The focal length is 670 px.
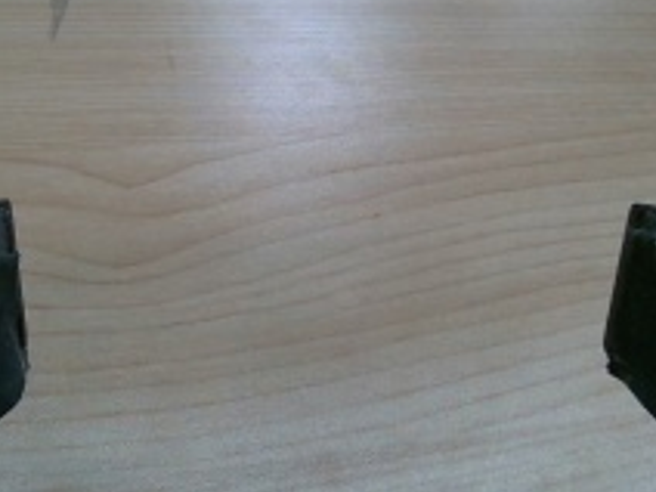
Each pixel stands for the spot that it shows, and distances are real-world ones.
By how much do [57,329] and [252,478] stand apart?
1.93 inches

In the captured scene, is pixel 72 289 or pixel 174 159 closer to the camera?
pixel 72 289

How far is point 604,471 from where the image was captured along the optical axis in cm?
13.2

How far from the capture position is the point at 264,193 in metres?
0.164

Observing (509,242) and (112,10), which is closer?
(509,242)

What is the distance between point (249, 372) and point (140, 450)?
0.025m

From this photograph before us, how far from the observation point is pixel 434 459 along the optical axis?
0.418 ft

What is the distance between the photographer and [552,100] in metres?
0.208

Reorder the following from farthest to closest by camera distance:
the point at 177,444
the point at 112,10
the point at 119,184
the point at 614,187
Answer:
1. the point at 112,10
2. the point at 614,187
3. the point at 119,184
4. the point at 177,444

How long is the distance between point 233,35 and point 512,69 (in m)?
0.088

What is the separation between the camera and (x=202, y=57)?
0.197 meters

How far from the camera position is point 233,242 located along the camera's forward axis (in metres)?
0.153

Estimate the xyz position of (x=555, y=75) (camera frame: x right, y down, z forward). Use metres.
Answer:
(0.070, -0.053, 0.217)

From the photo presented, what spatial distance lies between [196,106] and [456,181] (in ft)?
0.238

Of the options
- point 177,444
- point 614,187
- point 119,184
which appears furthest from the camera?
point 614,187

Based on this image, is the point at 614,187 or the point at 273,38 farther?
the point at 273,38

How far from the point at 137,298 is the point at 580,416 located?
0.301 ft

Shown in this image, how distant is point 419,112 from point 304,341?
0.281ft

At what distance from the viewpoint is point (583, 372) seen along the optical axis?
146mm

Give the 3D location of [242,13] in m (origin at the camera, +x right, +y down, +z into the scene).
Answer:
(-0.028, -0.076, 0.215)

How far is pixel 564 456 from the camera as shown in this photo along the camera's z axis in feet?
0.435

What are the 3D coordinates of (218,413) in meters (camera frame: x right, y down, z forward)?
(-0.021, 0.031, 0.126)

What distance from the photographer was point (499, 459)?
0.426 ft
